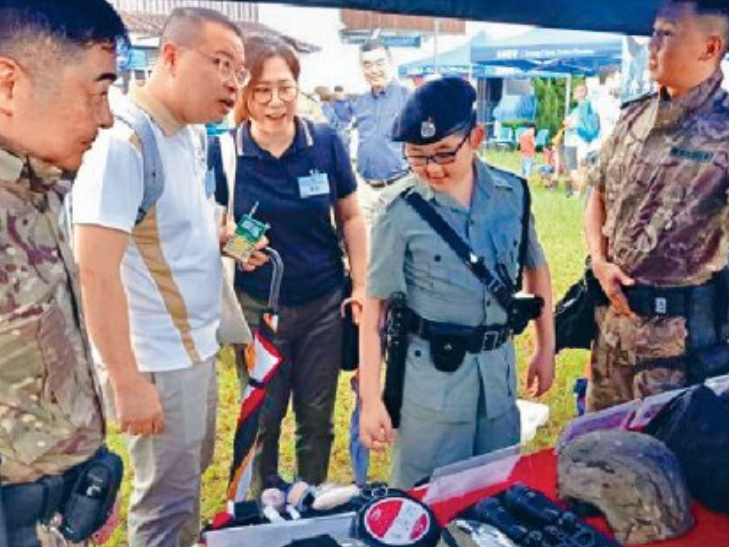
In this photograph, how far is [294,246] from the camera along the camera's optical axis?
3.04 metres

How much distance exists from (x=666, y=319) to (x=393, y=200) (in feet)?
3.14

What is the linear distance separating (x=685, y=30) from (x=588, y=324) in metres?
0.98

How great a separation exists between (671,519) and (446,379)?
0.67 m

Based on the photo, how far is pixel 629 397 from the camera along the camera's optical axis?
2.64m

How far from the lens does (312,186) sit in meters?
3.05

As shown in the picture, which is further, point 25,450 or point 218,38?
point 218,38

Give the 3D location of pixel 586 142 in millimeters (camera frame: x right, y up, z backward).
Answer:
(3644, 2145, -13485)

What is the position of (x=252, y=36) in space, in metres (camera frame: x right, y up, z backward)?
(-0.41, 0.87, -3.06)

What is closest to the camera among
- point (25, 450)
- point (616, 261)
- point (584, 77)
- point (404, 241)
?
point (25, 450)

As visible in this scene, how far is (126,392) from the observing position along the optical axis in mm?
1999

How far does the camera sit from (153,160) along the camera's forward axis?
6.91 feet

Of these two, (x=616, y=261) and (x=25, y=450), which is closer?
(x=25, y=450)

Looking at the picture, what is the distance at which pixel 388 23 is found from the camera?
50.2 ft

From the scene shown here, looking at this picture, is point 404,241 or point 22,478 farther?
point 404,241

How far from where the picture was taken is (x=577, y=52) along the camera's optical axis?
14394mm

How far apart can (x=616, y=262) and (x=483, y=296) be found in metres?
0.70

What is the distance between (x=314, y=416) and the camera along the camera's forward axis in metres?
3.14

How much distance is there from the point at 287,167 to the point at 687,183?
1.39m

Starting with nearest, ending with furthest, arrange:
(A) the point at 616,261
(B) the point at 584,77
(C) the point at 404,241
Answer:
(C) the point at 404,241
(A) the point at 616,261
(B) the point at 584,77

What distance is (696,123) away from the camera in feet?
8.09

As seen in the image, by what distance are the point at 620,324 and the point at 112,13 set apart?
5.94 ft

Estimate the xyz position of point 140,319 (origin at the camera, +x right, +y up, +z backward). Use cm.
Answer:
(-61, -13, -224)
